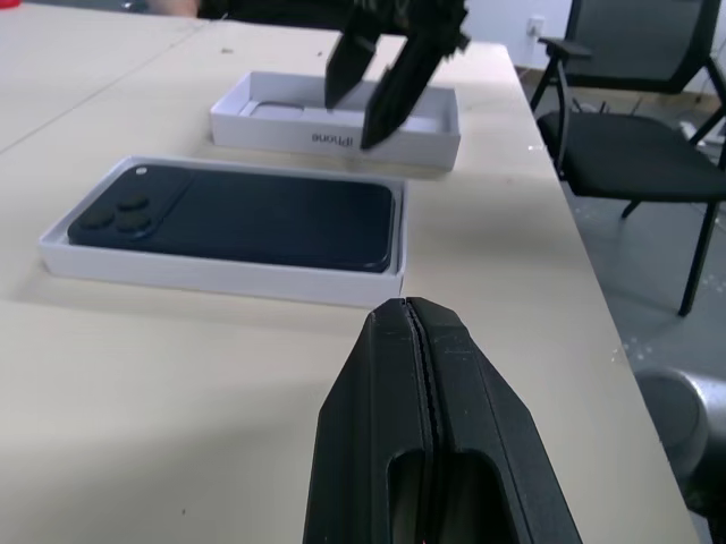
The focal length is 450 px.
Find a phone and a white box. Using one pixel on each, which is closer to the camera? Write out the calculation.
Phone: pixel (172, 210), depth ≈ 22.2 cm
White box: pixel (364, 289), depth ≈ 20.0 cm
Compare the depths: 20.0 < 22.2
Answer: white box
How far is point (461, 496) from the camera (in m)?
0.060
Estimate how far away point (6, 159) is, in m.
0.278
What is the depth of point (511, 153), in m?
0.346
